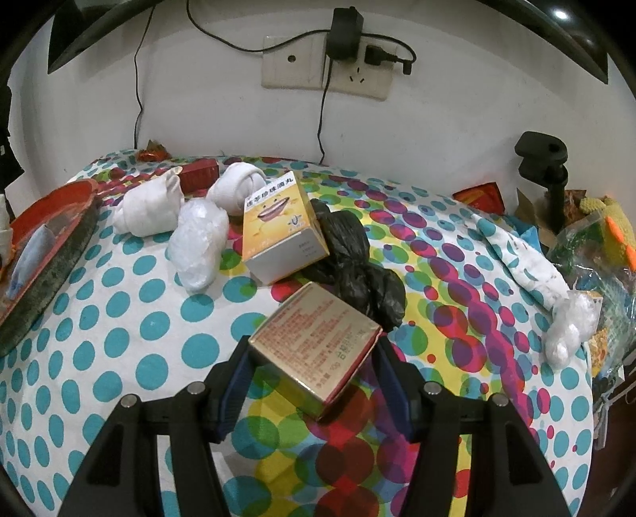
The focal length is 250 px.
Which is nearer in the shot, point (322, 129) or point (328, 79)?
point (328, 79)

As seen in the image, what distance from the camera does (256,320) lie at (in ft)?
0.51

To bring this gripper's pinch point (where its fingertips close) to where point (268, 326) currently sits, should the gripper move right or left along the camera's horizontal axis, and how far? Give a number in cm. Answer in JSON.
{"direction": "left", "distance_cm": 2.0}

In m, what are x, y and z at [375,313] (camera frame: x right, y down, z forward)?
(0.036, 0.023, 0.138)

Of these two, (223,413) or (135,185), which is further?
(135,185)

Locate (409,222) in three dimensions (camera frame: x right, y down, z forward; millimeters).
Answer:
(107, -58, 253)

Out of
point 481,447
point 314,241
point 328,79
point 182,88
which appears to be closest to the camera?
point 481,447

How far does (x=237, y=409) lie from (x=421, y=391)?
0.07m

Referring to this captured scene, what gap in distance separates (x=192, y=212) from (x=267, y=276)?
0.257ft

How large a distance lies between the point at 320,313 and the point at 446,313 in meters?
0.12

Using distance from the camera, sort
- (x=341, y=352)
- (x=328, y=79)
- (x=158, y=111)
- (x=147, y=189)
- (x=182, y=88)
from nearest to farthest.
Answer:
(x=341, y=352) → (x=147, y=189) → (x=328, y=79) → (x=182, y=88) → (x=158, y=111)

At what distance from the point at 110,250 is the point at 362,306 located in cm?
24.6

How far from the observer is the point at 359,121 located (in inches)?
11.07

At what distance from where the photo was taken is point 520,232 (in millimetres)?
255

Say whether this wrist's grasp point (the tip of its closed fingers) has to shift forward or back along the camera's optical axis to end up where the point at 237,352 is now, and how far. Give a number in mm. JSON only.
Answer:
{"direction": "back", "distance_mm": 32}

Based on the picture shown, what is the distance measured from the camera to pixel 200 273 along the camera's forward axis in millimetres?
147

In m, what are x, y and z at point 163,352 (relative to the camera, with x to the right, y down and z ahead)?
(-0.096, 0.050, 0.130)

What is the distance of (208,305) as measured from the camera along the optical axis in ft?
0.52

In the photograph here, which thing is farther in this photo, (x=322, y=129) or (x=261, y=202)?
(x=322, y=129)

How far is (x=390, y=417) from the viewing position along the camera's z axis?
0.12 metres

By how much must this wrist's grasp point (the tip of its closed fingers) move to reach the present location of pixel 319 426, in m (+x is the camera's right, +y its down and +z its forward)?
(0.002, 0.044, -0.017)

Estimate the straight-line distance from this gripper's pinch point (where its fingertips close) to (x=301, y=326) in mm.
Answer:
29

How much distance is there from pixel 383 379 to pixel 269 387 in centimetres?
6.5

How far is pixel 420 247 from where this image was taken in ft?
0.74

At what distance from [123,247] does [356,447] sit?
25.9 centimetres

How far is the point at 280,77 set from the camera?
24.9 centimetres

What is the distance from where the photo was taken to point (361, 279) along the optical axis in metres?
0.14
